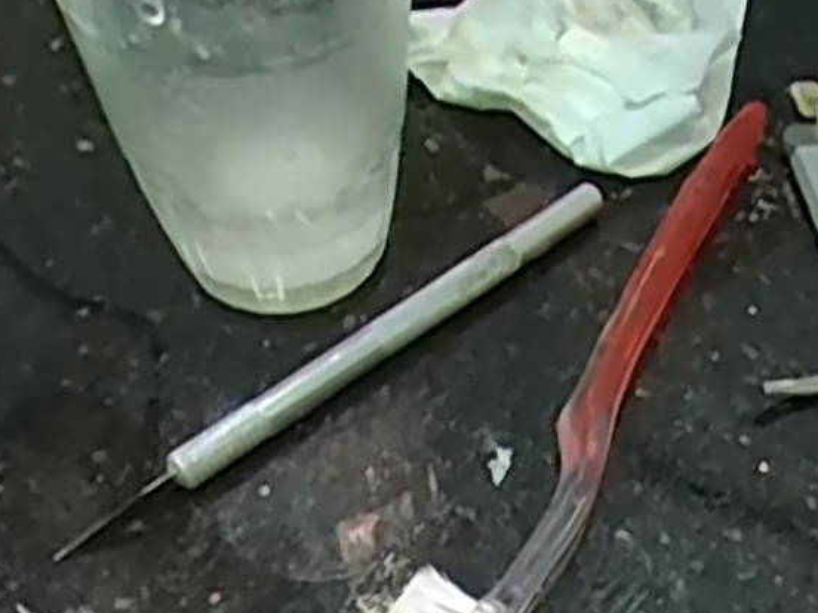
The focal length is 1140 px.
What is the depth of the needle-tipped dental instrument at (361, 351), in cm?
23.9
